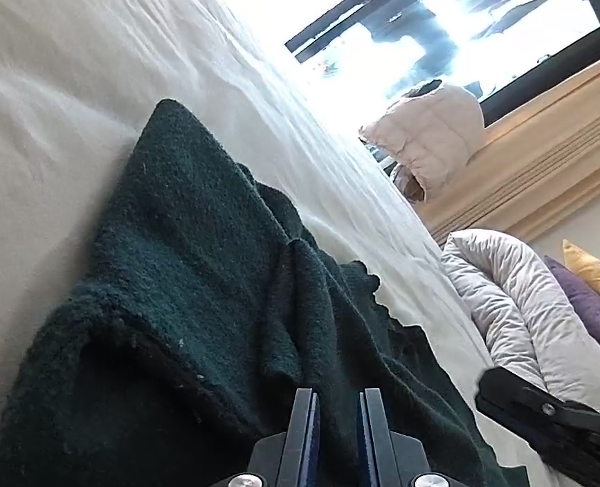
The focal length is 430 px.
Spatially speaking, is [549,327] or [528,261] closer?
[549,327]

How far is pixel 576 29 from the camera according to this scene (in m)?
2.07

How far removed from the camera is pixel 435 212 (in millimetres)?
2216

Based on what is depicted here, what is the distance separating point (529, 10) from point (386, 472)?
3173 mm

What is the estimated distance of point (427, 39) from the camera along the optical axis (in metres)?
2.64

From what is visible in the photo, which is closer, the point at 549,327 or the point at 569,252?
the point at 549,327

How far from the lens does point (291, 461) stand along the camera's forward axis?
0.08m

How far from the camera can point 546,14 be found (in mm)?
2287

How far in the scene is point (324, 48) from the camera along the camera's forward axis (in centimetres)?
210.6

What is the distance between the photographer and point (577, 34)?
6.646ft

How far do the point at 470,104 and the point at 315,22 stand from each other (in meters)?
0.89

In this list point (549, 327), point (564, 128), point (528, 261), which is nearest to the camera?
point (549, 327)

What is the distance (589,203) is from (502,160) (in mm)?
792

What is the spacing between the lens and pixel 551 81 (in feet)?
6.78

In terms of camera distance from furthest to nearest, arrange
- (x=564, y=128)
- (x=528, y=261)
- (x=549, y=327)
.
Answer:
(x=564, y=128), (x=528, y=261), (x=549, y=327)

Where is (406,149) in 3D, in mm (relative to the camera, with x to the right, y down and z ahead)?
(494, -452, 1949)

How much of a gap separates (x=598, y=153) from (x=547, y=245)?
670 millimetres

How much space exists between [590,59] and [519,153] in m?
0.86

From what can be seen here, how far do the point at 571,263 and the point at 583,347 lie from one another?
493 millimetres

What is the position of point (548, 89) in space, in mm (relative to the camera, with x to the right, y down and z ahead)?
(1413, -949, 2084)

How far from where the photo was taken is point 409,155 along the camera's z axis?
1960mm

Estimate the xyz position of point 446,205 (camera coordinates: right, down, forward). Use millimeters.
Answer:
(777, -214, 2199)
